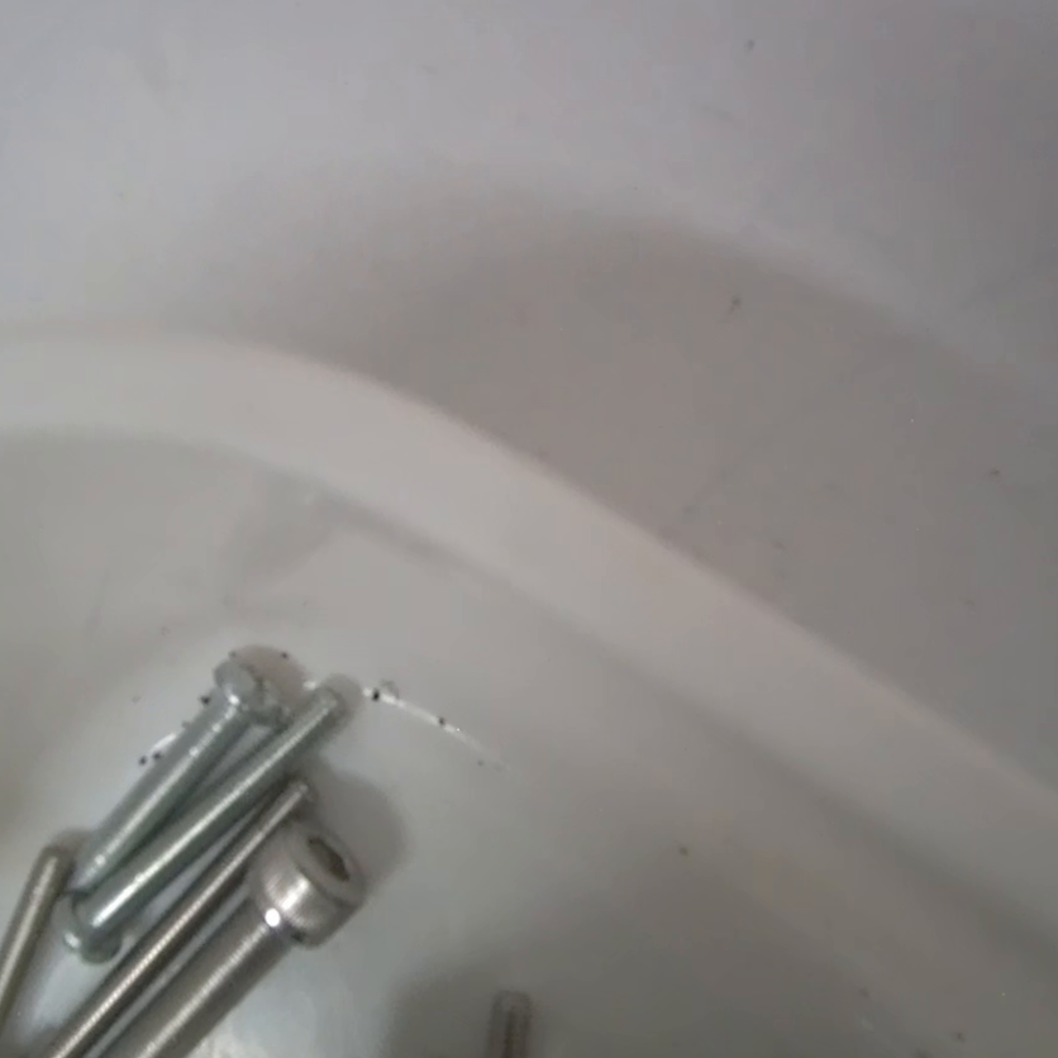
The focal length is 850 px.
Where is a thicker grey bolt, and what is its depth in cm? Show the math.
Position in the image: (109, 906)
Edge pixels: (74, 950), (326, 686)
Size in pixels = √((326 - 74)² + (950 - 686)²) = 365 px
Actual size ≈ 4.5 cm
Distance = focal length × actual size / size in pixels = 850 × 4.5 / 365 = 10.5 cm
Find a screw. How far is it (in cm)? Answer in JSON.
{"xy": [303, 875], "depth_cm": 10.3}
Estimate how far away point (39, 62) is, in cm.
11.7
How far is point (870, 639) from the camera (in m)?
0.101
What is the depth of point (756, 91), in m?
0.105
